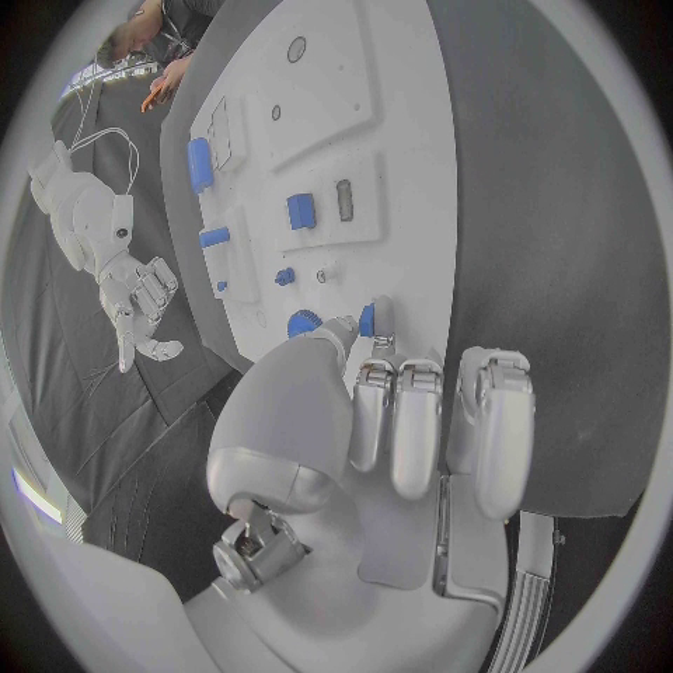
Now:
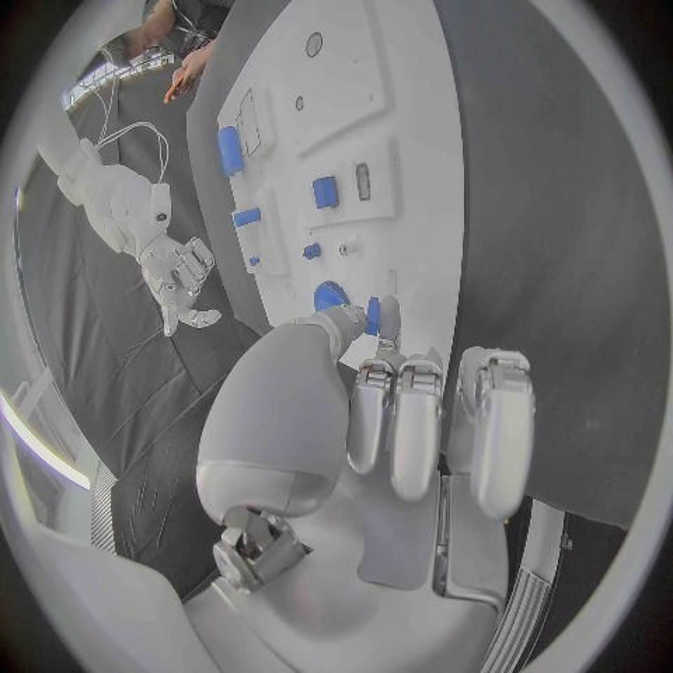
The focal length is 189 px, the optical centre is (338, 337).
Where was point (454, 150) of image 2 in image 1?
[448, 168]
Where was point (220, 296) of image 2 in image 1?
[188, 321]
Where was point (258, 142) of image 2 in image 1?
[229, 154]
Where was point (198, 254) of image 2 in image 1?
[160, 276]
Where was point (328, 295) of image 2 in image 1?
[304, 324]
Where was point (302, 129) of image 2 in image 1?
[278, 141]
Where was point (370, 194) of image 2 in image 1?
[353, 214]
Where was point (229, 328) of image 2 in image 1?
[197, 357]
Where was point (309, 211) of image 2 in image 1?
[282, 232]
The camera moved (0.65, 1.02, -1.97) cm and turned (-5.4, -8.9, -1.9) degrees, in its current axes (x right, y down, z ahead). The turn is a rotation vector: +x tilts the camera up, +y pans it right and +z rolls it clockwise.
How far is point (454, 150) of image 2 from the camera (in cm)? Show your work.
Match in image 1: (448, 168)
Lens distortion: too large to triangulate
Estimated depth ≈ 9.0 cm
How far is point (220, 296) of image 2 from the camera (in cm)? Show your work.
Match in image 1: (188, 321)
Lens distortion: too large to triangulate
Estimated depth ≈ 111.2 cm
